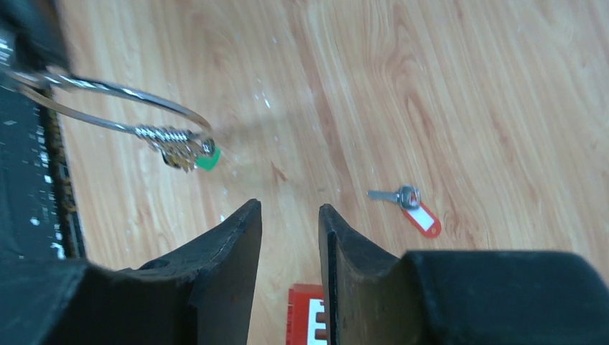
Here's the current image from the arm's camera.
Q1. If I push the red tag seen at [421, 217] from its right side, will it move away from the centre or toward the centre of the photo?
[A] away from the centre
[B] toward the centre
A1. [B] toward the centre

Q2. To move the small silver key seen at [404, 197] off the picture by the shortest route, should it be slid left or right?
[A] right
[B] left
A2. [A] right

